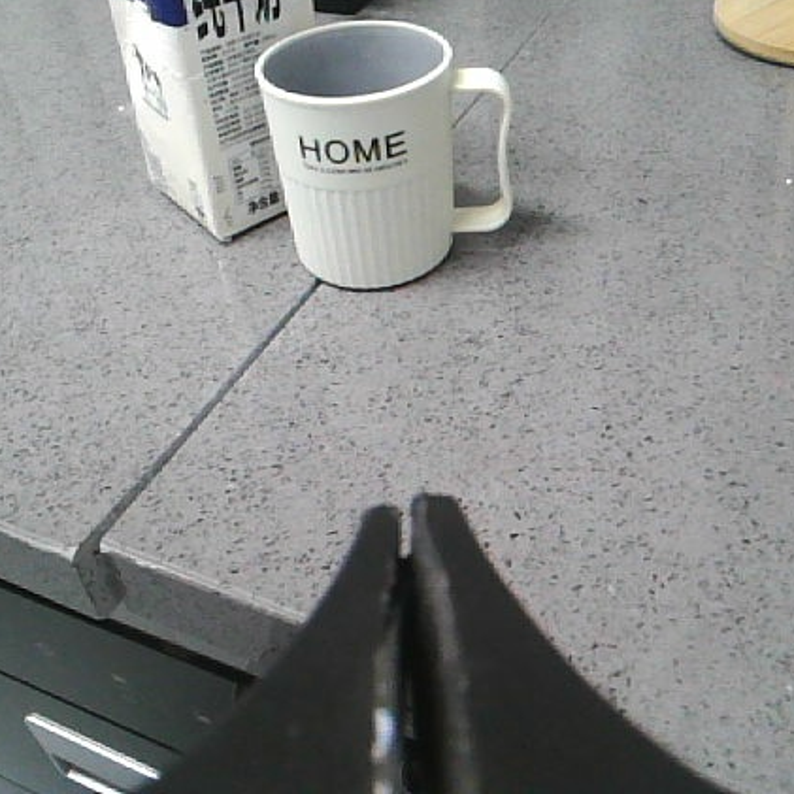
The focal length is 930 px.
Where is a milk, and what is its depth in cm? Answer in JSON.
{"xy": [202, 42], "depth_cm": 39.7}
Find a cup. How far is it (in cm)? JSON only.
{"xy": [372, 153], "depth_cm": 37.5}
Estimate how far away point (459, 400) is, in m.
0.365
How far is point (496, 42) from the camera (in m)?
0.627
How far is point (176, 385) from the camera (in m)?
0.385
